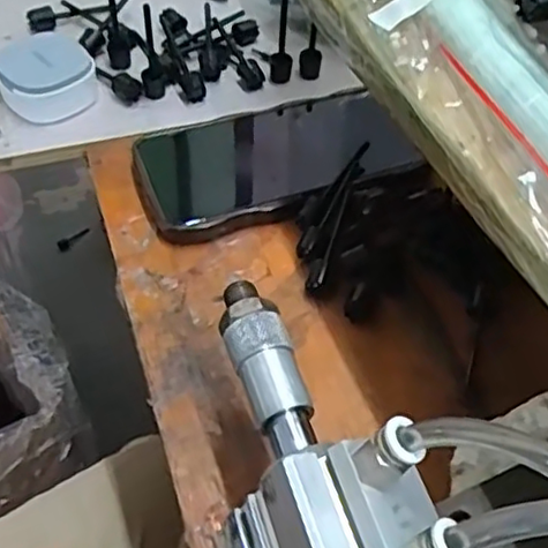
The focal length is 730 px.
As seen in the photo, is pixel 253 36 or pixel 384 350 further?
pixel 253 36

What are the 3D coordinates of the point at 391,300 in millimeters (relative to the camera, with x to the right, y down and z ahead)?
(60, 13, 366)

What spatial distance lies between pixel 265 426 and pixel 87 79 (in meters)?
0.271

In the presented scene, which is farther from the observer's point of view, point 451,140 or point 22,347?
point 22,347

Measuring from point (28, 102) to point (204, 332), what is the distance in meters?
0.189

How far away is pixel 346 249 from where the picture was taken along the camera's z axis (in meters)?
0.374

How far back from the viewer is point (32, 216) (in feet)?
4.347

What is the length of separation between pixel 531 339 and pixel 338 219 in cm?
11.4

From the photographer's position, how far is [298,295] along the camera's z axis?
371 mm

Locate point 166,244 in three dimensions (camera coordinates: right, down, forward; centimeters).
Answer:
(-5.7, -1.6, 38.8)

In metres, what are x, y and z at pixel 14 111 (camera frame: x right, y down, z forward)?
(-0.156, -0.098, 0.444)

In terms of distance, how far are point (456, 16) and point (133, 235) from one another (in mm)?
207

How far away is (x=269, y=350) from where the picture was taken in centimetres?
26.8

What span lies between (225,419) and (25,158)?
0.211 m

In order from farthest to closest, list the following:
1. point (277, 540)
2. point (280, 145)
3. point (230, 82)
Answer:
point (280, 145) > point (230, 82) > point (277, 540)

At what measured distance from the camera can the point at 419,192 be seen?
398 mm

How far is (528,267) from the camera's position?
217mm

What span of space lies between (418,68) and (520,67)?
0.130ft

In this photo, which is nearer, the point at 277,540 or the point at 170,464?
the point at 277,540

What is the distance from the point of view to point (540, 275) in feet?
0.700

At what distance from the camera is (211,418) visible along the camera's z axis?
0.328 m

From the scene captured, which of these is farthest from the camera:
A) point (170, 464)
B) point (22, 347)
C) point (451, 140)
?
point (22, 347)

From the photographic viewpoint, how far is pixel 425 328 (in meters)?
0.362
